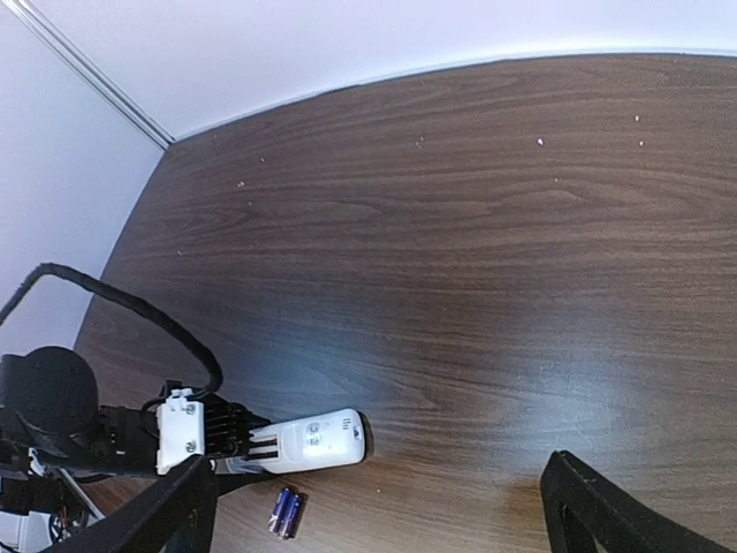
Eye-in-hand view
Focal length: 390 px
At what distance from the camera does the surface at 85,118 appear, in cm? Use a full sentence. The surface at 85,118 appears at a camera distance of 64.1 cm.
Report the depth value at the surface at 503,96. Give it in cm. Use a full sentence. The z-distance from the camera to the surface at 503,96 is 41.3 cm.
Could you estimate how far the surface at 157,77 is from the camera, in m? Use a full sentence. Measured from the camera, the surface at 157,77 is 0.640 m away.
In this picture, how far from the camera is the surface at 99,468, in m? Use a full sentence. The distance between the lens and the surface at 99,468 is 0.210 m.
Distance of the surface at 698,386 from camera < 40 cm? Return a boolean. True
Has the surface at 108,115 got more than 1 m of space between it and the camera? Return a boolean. False
